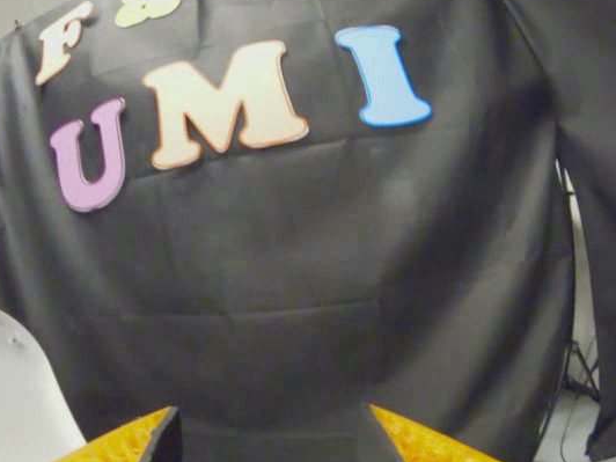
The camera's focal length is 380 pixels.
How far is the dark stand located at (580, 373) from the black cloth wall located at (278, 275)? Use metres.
0.918 m
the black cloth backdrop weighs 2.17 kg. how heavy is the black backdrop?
2.17 kg
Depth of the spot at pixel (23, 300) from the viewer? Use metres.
0.846 m
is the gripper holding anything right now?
no, its jaws are apart with nothing between them.
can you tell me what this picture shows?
a black cloth backdrop with colourful letters stuck near the top, a white curved object at the lower left, and two orange and dark gripper fingers at the bottom.
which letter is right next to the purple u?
the orange-edged m
